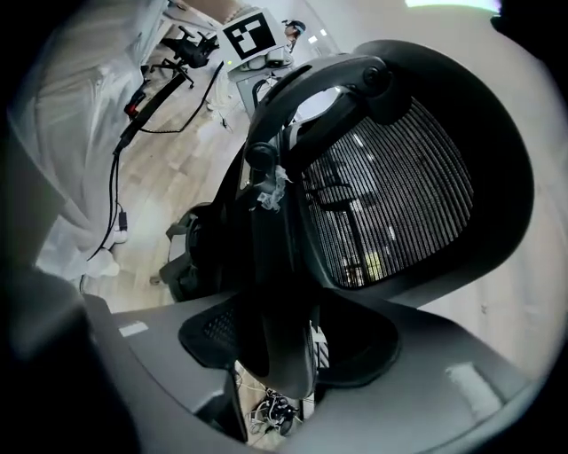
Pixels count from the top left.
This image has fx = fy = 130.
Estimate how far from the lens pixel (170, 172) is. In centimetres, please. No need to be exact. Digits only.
85
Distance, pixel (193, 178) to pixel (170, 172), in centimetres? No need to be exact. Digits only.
21
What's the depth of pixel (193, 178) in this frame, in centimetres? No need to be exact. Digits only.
102
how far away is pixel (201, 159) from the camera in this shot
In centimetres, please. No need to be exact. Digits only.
111
